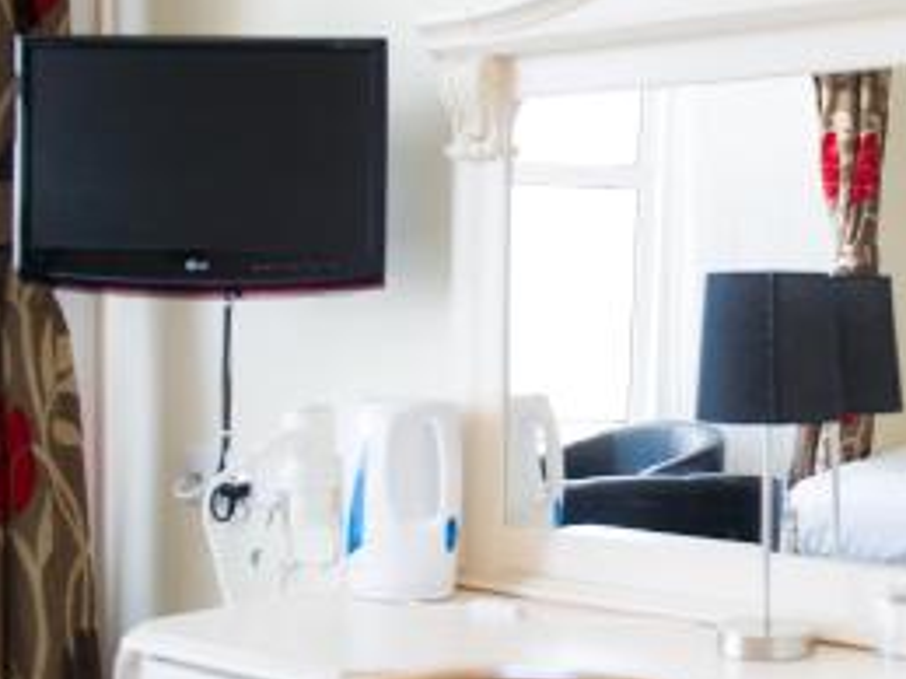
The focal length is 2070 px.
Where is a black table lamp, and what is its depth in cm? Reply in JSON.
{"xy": [767, 393], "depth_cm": 206.6}
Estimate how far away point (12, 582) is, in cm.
248.5
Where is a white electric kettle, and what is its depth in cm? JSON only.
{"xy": [404, 502], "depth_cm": 232.1}
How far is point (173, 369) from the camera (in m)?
2.731
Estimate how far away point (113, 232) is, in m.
2.431
